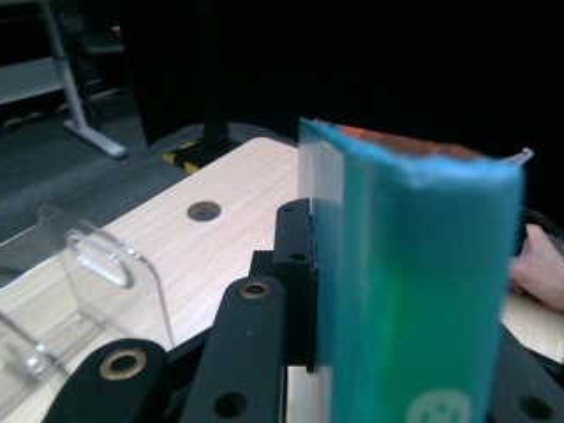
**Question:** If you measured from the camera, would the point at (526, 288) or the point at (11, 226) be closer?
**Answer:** The point at (526, 288)

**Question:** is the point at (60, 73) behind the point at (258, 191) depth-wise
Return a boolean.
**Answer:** True

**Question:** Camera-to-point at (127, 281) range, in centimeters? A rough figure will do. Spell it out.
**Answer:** Thirty-three centimetres

